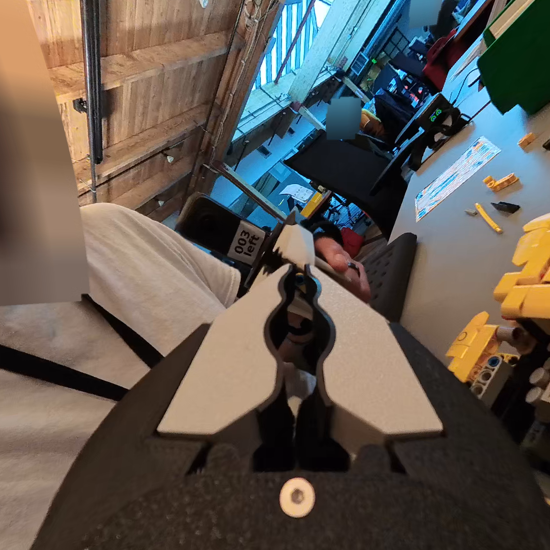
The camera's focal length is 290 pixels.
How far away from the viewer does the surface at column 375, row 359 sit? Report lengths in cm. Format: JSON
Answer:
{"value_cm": 7.8}
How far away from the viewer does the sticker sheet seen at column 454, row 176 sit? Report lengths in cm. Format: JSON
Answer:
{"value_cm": 44.5}
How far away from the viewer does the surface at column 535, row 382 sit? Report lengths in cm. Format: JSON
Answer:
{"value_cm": 10.5}
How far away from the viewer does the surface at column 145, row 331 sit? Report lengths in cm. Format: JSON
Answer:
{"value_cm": 32.3}
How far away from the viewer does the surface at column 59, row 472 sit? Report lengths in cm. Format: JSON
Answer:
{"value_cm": 22.7}
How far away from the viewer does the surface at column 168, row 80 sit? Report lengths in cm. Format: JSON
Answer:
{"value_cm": 442.2}
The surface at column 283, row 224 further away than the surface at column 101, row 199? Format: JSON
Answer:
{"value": false}
